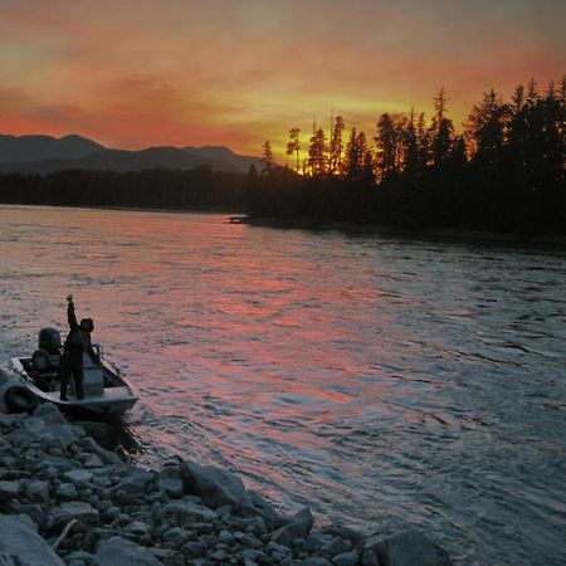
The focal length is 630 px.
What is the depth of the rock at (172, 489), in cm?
873.4
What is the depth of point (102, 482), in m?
8.555
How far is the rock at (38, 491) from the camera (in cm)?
761.7
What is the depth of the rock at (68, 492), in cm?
784.4
